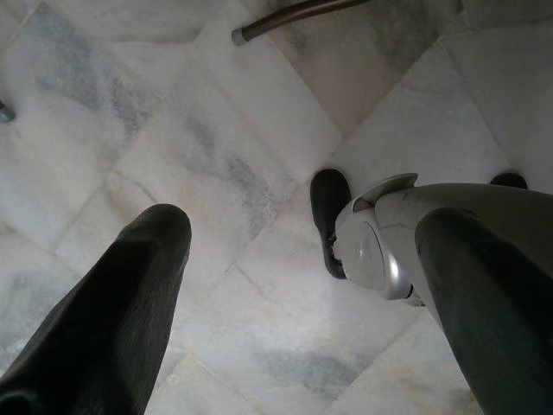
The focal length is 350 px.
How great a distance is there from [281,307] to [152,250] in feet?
1.931

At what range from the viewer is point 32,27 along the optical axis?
1.963 ft

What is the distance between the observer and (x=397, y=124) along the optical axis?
0.597 metres

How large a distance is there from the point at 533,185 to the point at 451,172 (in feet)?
0.467

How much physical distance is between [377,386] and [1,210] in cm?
75.8

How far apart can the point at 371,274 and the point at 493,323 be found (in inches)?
8.48

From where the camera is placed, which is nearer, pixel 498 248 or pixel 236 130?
pixel 498 248

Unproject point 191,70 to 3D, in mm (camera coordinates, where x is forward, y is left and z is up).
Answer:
(597, 149, 231)

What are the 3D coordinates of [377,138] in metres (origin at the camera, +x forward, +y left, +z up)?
(0.601, -0.167, 0.115)

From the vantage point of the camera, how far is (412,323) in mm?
637

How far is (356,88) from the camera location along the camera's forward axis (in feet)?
1.943

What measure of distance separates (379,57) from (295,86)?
0.149 m

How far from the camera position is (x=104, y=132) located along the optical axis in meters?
0.611

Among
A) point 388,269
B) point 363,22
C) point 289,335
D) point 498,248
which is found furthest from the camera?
point 289,335

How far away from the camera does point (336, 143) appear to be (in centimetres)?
60.3

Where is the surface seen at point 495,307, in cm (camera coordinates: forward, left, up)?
(6.8, -4.2, -2.0)

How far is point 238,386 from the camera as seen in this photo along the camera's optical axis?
656mm

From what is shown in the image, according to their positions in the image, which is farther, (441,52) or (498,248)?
(441,52)

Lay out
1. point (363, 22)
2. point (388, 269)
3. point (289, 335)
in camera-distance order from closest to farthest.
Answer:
1. point (388, 269)
2. point (363, 22)
3. point (289, 335)

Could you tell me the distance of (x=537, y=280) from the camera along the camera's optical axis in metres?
0.066

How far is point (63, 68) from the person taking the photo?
602mm

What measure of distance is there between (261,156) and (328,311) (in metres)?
0.304
